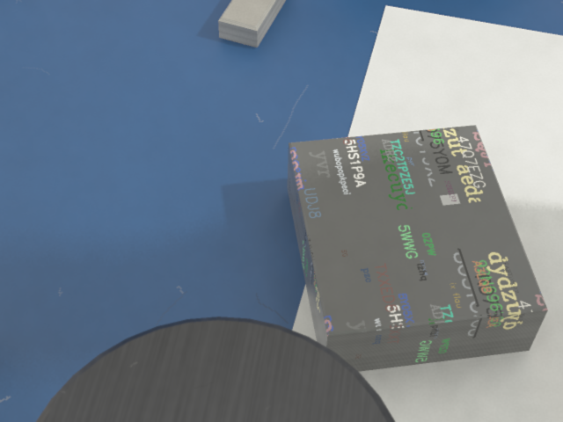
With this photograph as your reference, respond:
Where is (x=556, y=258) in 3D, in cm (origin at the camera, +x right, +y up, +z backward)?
(10.3, -1.8, -33.0)

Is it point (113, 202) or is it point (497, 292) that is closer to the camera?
point (497, 292)

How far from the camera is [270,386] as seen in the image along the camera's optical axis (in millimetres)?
153

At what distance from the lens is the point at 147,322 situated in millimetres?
311

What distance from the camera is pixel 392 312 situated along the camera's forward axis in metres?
0.281

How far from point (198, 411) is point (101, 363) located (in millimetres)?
20

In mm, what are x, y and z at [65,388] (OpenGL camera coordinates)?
(-38, -31, -153)

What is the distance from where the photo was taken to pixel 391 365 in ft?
0.977

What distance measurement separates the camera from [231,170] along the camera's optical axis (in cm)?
35.6

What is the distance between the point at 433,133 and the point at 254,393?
0.199 meters

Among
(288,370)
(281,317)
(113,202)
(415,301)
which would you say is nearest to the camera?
(288,370)

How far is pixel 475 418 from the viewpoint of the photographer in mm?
289

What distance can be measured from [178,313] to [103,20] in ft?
0.548

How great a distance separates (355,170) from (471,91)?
0.094m

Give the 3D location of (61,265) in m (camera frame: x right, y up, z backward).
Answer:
(-0.081, -0.020, -0.325)

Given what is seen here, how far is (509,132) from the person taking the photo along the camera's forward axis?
1.214 feet

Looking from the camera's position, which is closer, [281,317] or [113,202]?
[281,317]

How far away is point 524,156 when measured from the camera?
1.186 feet

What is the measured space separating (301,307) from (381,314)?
4.2cm

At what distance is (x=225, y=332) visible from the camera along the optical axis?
0.160 m

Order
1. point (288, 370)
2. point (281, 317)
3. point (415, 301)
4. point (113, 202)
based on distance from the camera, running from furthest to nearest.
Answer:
point (113, 202), point (281, 317), point (415, 301), point (288, 370)

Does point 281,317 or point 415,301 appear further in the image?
point 281,317
